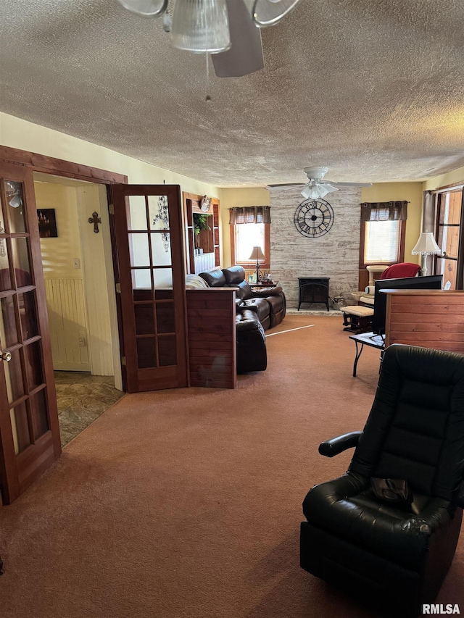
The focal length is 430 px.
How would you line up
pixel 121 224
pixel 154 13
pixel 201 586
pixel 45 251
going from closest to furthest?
pixel 154 13 → pixel 201 586 → pixel 121 224 → pixel 45 251

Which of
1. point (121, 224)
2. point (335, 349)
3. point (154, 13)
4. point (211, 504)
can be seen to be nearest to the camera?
point (154, 13)

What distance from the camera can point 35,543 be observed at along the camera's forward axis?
7.71ft

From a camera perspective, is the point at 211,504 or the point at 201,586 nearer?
the point at 201,586

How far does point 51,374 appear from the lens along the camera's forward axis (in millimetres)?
3174

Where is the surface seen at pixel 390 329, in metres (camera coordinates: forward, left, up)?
(4.33, -1.60, -0.21)

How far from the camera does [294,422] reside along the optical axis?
369 centimetres

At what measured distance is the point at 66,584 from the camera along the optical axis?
2.07 meters

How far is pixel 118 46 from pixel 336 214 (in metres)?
7.16

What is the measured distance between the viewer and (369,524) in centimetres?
186

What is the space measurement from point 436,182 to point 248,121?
5278 mm

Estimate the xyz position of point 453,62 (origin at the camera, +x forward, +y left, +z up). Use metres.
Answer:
(2.06, -1.07, 1.19)

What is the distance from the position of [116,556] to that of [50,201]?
3821 millimetres

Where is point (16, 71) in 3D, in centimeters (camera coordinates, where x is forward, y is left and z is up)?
(206, 104, 114)

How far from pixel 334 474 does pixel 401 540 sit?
3.72 feet

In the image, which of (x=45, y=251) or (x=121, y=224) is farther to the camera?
(x=45, y=251)

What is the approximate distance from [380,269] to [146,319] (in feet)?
17.9

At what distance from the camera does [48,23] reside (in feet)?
5.19

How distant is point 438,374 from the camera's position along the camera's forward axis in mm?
2225

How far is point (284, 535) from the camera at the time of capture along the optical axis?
2.35m

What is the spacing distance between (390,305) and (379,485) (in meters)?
2.49

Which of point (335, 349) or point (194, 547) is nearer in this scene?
point (194, 547)

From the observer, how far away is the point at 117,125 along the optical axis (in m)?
3.22
